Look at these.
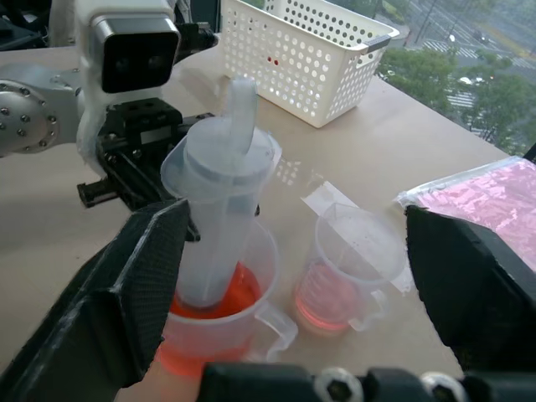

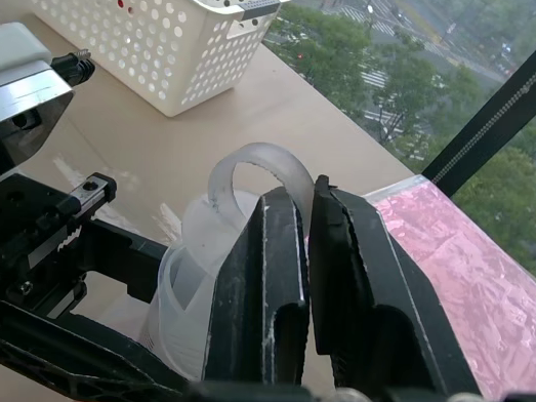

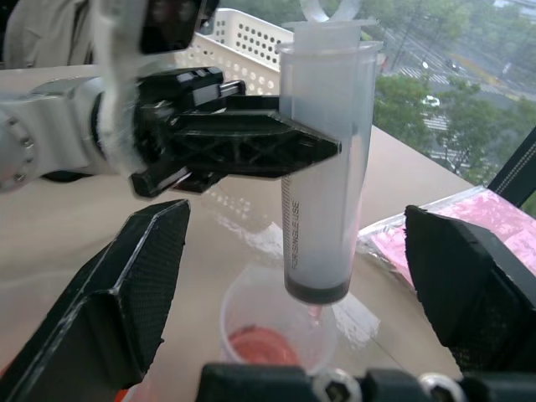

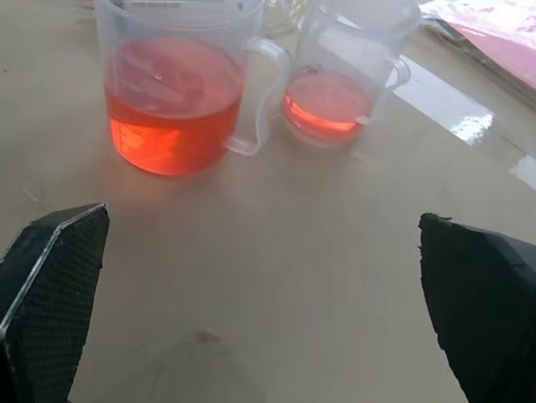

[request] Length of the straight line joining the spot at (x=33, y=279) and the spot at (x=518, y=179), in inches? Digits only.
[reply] 13.9
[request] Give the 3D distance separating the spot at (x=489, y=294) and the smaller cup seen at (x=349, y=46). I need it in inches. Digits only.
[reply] 9.6
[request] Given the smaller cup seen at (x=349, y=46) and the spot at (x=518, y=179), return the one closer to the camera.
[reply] smaller cup seen at (x=349, y=46)
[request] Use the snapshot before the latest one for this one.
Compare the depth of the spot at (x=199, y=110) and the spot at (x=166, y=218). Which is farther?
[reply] spot at (x=199, y=110)
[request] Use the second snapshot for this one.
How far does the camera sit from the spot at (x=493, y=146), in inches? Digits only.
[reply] 27.4
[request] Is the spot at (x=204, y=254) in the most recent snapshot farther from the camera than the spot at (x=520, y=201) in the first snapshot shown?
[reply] Nope.
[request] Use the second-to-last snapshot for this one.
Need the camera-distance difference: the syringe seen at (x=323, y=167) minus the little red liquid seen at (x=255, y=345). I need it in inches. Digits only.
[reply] -3.5
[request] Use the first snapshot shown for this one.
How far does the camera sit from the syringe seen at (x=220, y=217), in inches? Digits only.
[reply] 6.4
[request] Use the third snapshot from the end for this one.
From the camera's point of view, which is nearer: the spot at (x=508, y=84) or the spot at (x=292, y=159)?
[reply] spot at (x=292, y=159)
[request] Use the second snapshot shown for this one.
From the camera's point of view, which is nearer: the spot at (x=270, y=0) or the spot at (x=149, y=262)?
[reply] spot at (x=149, y=262)
